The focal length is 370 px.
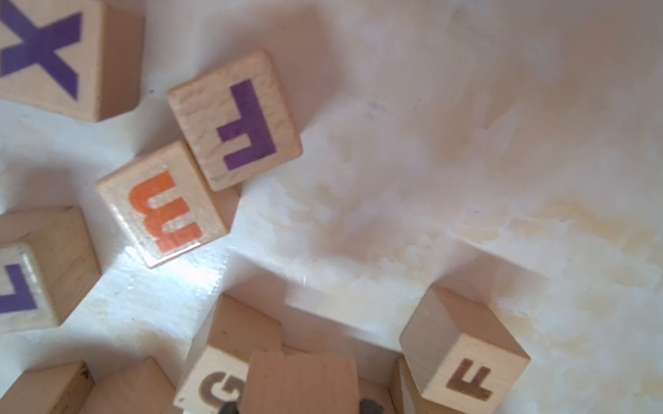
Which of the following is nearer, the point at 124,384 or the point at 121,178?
the point at 121,178

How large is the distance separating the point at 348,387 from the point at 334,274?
6.4 centimetres

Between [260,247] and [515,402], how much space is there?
14.4 centimetres

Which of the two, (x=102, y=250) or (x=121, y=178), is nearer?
(x=121, y=178)

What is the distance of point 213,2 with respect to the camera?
0.372ft

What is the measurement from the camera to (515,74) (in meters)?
0.135

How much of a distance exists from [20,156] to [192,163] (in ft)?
0.244

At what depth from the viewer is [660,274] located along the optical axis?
0.171 meters

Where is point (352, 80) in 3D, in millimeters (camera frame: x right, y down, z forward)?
(6, -40, 127)

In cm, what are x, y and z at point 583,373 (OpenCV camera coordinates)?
(11.8, 7.4, 18.4)

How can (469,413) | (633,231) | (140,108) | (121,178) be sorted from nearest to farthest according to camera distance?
(121,178) < (140,108) < (469,413) < (633,231)

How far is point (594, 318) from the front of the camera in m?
0.174

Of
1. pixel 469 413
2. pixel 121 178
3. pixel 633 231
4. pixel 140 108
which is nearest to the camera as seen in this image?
pixel 121 178

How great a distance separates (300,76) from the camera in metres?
0.124

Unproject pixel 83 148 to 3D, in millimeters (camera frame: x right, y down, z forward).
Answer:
(-88, -20, 121)

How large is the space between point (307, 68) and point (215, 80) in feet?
0.127

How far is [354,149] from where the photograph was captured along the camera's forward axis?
5.30 inches

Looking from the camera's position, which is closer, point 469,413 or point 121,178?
point 121,178

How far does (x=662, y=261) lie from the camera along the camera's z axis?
169mm

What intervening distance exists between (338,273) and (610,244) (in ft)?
0.368

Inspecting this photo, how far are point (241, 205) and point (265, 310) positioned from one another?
1.73 inches

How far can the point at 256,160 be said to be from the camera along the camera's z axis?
0.102 meters

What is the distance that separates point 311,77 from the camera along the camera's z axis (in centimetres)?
12.5
